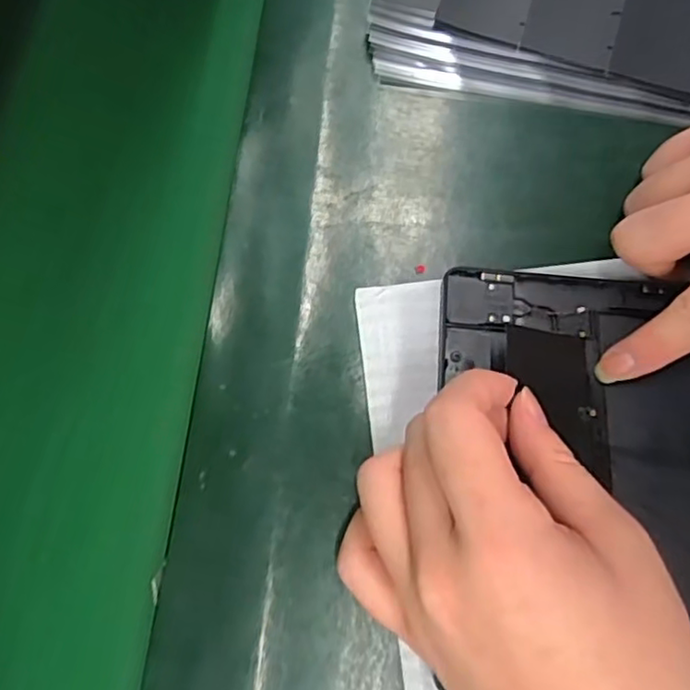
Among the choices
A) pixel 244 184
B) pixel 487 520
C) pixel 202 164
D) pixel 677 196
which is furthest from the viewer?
pixel 202 164

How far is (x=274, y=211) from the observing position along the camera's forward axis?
28.0 cm

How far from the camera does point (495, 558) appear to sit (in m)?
0.184

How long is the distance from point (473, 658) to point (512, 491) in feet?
0.155

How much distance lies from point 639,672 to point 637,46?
26.2cm

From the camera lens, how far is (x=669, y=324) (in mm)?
247

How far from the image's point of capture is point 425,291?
0.898ft

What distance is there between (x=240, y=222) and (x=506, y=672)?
192 millimetres

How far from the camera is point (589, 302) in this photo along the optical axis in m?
0.274

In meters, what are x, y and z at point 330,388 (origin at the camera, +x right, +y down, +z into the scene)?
(-0.006, 0.014, 0.268)

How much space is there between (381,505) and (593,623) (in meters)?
0.073

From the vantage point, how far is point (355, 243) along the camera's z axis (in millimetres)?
278

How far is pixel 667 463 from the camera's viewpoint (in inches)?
10.39

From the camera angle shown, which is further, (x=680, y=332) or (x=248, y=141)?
(x=248, y=141)

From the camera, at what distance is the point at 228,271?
0.276 metres

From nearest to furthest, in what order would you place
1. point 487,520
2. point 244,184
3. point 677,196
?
point 487,520, point 677,196, point 244,184

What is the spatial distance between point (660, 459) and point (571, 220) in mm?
106

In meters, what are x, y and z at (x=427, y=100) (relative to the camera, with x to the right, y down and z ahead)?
(0.042, -0.128, 0.293)

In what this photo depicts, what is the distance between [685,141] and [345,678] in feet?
0.826

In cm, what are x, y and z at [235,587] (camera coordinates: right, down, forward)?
(-4.1, 8.3, 25.3)

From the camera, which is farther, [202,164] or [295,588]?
[202,164]

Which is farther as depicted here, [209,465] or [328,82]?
[328,82]

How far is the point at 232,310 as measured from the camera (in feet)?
0.893
